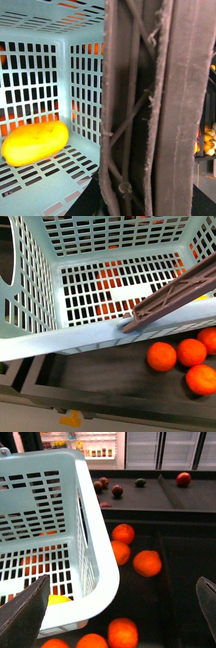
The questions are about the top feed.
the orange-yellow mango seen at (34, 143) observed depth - 26.2 centimeters
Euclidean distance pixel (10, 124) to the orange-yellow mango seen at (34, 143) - 4.5 centimeters
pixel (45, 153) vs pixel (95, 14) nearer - Pixel (95, 14)
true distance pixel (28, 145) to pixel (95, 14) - 19.3 centimeters
